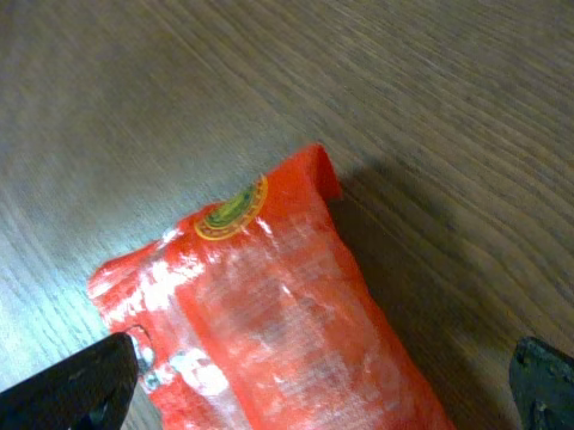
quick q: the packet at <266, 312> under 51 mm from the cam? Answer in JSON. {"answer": false}
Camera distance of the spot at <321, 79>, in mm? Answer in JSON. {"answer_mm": 166}
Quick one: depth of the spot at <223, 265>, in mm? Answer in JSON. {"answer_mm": 119}
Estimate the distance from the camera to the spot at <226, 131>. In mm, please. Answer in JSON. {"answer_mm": 184}
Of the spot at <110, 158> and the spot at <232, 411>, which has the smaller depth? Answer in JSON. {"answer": "spot at <232, 411>"}
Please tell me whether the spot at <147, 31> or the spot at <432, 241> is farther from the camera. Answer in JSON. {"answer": "spot at <147, 31>"}
